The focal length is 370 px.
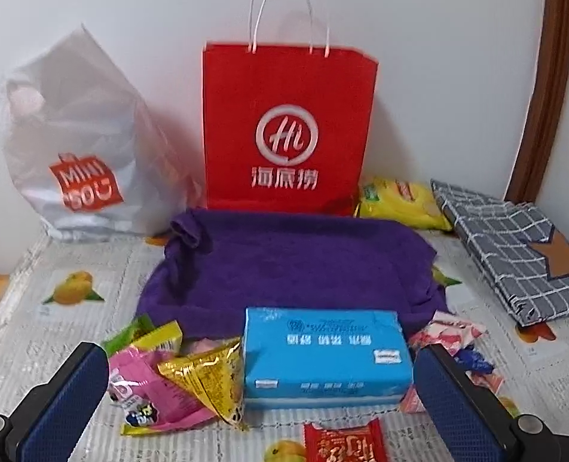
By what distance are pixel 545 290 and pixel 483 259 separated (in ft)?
0.387

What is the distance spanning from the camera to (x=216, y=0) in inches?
18.82

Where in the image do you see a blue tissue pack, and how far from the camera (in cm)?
(321, 357), 30.5 cm

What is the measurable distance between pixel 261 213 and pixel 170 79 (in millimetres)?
263

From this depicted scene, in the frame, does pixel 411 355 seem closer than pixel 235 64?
Yes

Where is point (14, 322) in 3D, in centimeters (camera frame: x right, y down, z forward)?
(-33.1, 11.2, 35.3)

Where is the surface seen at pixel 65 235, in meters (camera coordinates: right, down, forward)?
(-0.332, 0.005, 0.488)

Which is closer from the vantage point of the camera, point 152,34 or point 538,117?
point 152,34

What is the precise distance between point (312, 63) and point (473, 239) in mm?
349

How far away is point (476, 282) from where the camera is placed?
1.635 ft

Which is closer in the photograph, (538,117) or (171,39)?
(171,39)

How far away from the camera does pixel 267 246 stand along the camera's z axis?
1.720 ft

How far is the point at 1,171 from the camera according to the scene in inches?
21.53

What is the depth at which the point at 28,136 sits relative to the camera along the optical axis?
36.6cm

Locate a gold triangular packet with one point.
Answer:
[211, 378]

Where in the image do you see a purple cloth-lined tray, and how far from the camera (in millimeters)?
[299,268], 492 millimeters

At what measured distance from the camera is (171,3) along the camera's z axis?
46.8 centimetres

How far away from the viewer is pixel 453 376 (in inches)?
3.43

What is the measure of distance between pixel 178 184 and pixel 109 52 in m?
0.251

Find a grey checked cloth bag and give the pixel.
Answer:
[519, 250]

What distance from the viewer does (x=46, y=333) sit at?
352 millimetres

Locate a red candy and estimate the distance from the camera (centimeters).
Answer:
[345, 451], 26.6 centimeters

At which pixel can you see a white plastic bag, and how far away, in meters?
(77, 160), 0.415 meters
